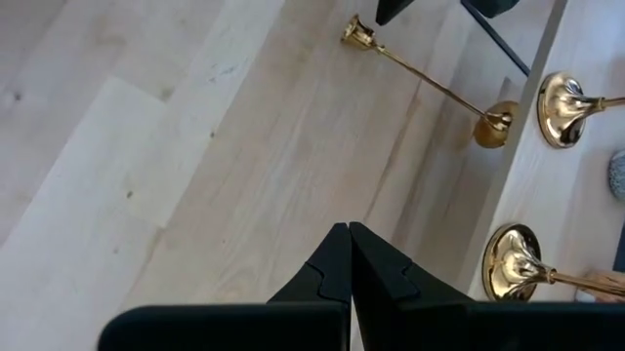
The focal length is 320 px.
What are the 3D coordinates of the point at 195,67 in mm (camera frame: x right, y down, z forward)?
(-107, -100, 283)

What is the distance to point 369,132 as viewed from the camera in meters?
0.368

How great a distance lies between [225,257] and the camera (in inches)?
11.72

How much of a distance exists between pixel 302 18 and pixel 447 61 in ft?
0.703

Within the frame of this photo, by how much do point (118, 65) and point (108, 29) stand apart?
29 mm

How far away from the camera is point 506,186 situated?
0.818 ft

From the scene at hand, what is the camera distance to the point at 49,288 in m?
0.239

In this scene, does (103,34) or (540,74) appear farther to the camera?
(540,74)

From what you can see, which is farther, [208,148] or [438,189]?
[438,189]

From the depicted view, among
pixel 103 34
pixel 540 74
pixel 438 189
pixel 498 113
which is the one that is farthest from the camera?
pixel 438 189

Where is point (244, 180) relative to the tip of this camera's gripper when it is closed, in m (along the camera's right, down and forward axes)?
(-0.078, -0.017, 0.195)

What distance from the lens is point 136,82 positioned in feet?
0.860

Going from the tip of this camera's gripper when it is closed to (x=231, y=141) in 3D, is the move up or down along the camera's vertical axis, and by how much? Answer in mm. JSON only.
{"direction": "up", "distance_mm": 54}

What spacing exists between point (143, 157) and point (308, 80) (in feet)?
0.575

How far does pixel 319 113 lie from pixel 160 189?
6.82 inches

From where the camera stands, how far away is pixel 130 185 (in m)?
0.262

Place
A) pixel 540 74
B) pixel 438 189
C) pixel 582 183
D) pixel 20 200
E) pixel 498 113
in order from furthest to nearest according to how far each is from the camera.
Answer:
pixel 438 189, pixel 498 113, pixel 582 183, pixel 540 74, pixel 20 200

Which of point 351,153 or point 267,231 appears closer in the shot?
point 267,231

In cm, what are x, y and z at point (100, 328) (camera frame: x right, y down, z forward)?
(-17.5, 12.2, 25.4)

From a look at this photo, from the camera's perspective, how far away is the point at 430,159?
0.411 metres

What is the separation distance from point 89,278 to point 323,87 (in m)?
0.276

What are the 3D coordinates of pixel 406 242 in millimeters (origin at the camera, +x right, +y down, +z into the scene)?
(115, 80, 397)

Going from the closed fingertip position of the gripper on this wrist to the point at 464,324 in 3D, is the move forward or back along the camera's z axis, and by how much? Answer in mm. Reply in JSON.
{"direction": "back", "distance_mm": 74}

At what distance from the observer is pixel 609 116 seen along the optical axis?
12.84 inches

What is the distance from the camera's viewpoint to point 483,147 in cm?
45.8

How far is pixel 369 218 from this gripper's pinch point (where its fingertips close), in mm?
269

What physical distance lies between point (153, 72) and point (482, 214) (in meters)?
0.298
